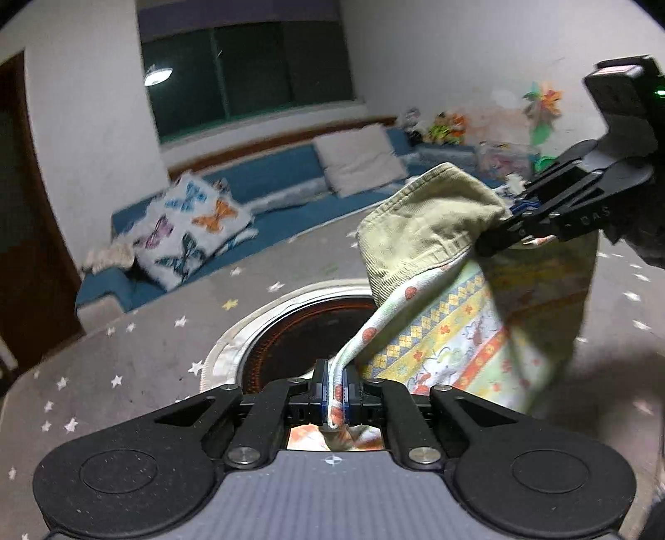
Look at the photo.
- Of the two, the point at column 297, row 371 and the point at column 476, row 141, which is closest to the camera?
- The point at column 297, row 371
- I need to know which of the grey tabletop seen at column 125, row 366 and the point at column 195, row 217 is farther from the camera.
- The point at column 195, row 217
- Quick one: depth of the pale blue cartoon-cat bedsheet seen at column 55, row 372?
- Not in the image
